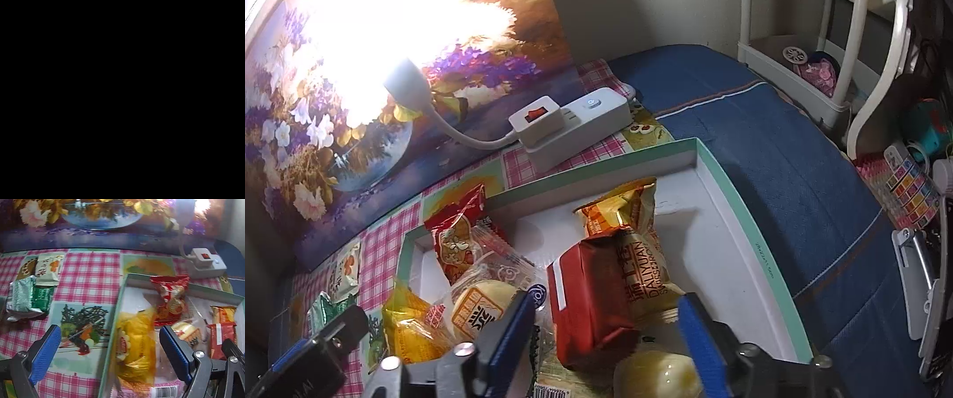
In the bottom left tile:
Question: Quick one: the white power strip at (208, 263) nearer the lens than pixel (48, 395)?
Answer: No.

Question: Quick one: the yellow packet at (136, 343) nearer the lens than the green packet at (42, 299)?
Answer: Yes.

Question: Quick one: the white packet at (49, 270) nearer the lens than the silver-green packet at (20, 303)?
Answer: No.

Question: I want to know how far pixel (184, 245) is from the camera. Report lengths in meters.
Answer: About 0.29 meters.

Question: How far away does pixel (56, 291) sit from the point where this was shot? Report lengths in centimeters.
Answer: 24 centimeters.

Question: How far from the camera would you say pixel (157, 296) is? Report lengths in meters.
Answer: Estimated at 0.25 meters.

